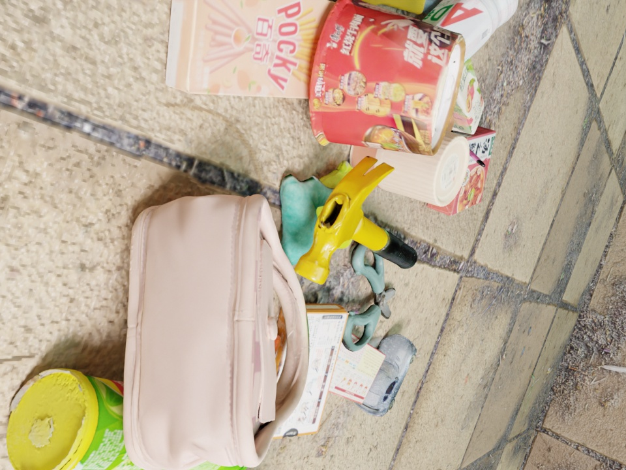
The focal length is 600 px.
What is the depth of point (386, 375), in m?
0.840
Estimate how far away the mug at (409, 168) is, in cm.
65.7
